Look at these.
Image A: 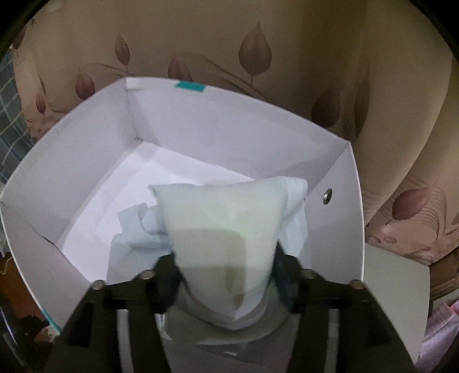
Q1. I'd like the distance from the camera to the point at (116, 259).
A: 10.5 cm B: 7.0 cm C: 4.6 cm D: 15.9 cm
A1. D

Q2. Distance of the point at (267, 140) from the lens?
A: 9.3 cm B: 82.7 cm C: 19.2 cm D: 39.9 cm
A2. C

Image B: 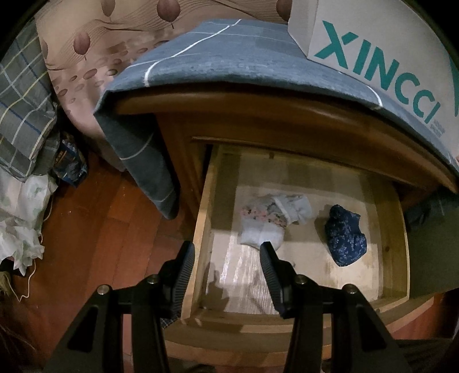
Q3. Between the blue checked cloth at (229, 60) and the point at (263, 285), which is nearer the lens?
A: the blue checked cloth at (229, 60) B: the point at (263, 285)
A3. A

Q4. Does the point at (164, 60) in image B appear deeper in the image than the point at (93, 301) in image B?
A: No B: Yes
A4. B

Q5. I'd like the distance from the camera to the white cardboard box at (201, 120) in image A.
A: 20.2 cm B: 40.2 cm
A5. A

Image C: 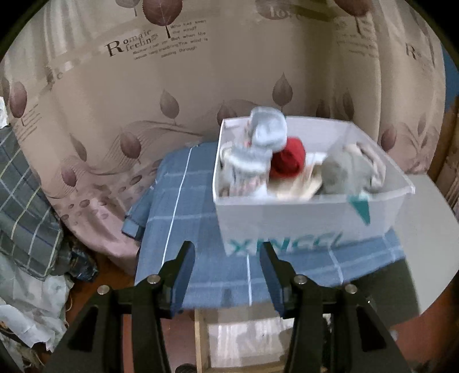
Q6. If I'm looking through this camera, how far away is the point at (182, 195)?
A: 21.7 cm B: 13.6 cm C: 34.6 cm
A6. C

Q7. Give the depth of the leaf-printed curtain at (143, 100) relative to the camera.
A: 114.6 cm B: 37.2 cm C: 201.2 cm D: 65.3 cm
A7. B

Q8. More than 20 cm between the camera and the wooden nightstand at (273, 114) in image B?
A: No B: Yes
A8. A

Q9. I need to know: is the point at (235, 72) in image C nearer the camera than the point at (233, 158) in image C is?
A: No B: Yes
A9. A

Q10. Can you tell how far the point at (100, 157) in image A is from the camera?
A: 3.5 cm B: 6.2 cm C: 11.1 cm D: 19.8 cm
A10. D

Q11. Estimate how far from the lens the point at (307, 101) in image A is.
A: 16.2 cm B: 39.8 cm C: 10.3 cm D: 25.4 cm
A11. D

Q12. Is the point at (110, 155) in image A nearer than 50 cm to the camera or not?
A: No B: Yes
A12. B

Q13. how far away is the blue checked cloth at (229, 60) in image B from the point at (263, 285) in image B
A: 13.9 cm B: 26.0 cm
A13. B

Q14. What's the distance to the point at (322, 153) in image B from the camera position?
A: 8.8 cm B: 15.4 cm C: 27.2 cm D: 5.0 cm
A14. B

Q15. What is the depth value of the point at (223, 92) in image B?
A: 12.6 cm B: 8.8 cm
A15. B

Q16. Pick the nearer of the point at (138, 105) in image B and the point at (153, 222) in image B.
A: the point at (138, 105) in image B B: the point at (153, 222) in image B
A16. A

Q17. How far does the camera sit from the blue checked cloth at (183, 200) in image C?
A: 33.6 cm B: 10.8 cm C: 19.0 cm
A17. A

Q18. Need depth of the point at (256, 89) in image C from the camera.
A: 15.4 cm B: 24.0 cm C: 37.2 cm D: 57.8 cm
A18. C

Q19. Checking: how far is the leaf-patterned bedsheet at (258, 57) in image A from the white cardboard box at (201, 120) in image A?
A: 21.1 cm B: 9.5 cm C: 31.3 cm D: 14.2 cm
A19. D

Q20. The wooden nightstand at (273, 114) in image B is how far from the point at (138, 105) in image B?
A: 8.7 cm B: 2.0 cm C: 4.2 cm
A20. A

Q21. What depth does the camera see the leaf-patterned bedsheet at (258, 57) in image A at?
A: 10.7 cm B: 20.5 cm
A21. B

